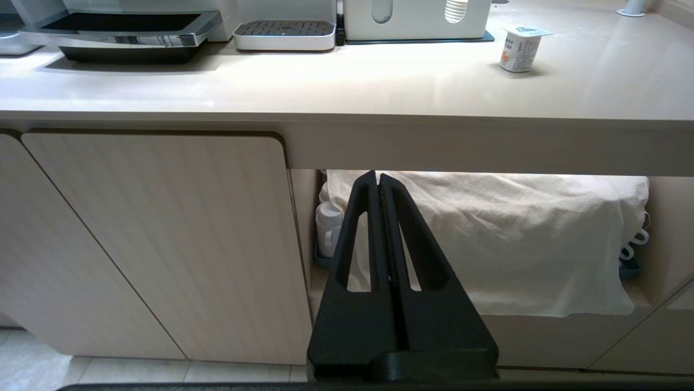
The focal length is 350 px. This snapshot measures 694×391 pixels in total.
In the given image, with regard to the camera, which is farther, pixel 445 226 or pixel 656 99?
pixel 445 226

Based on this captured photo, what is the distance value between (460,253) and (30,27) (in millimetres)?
938

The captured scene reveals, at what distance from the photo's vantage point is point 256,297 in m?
0.819

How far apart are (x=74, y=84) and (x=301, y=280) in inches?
21.13

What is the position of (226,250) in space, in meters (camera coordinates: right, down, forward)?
(-0.241, 0.100, 0.701)

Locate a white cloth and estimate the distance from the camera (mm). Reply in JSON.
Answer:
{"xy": [488, 239], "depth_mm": 809}

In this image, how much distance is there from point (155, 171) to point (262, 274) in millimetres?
306

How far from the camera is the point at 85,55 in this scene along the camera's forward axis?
0.621 m

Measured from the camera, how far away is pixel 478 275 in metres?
0.842

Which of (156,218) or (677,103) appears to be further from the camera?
(156,218)

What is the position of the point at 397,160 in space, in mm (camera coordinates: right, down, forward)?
(76, -61, 545)

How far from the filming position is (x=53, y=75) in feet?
1.945

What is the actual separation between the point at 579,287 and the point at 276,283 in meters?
0.695

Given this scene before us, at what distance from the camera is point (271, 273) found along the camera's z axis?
2.459ft

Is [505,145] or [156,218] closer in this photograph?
[505,145]

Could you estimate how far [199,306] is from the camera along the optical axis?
865 mm

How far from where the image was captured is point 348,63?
620 millimetres

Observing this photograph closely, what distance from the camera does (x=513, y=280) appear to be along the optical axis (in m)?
0.837
